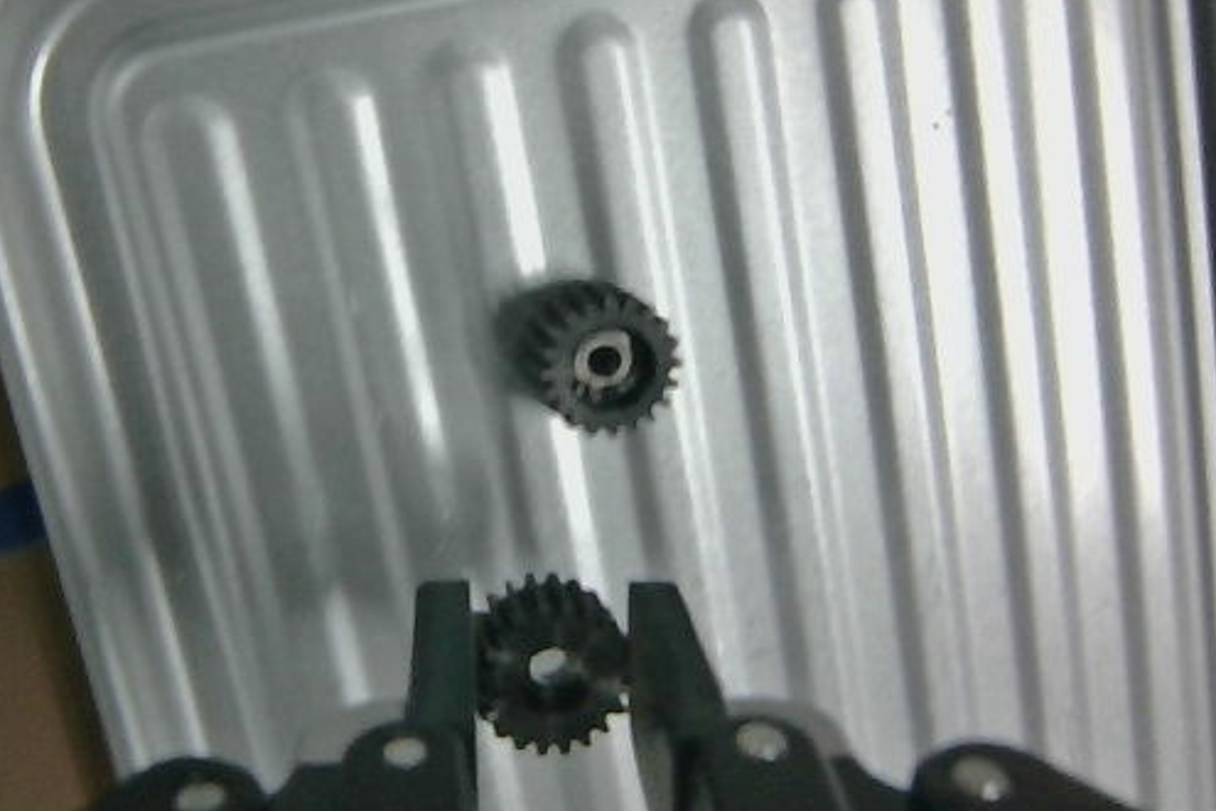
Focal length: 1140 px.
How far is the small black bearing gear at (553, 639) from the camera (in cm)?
14.6
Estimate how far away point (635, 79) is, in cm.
16.9
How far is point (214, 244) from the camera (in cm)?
16.4
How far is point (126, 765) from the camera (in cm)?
16.6
